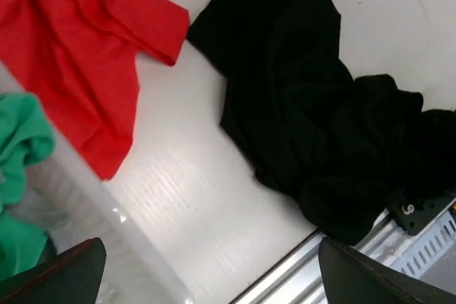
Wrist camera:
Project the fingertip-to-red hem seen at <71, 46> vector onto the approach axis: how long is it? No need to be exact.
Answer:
~0.22 m.
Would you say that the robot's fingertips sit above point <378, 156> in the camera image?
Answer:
No.
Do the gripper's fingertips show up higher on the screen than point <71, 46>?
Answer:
No.
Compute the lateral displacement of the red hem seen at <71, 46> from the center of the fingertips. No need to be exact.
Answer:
Left: 0.12 m.
